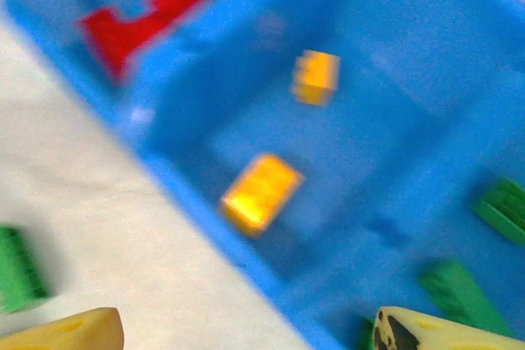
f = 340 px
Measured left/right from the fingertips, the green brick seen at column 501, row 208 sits 8.2 in to the right.
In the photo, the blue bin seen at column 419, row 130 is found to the right of the gripper.
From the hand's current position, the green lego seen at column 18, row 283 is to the left.
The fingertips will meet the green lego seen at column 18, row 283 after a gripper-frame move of 6.2 in to the left, 3.3 in down and 4.6 in forward.
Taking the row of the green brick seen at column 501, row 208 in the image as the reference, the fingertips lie below it.
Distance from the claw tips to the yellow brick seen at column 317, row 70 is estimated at 9.5 in.
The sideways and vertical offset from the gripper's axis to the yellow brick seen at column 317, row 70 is 2.3 in to the right and 1.7 in up.
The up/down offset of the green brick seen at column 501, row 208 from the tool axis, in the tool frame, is 2.3 in down.
